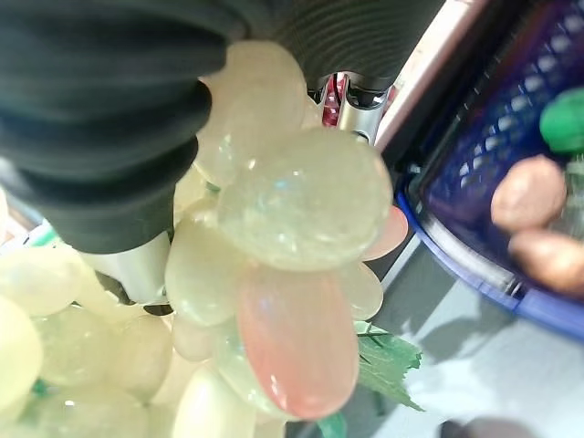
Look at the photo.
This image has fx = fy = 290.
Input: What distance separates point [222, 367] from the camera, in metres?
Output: About 0.088 metres
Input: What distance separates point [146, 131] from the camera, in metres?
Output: About 0.051 metres
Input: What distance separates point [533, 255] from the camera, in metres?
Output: About 0.340 metres
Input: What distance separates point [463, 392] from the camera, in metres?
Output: About 0.546 metres
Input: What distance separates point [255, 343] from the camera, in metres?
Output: About 0.074 metres
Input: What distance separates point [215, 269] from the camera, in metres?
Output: About 0.075 metres
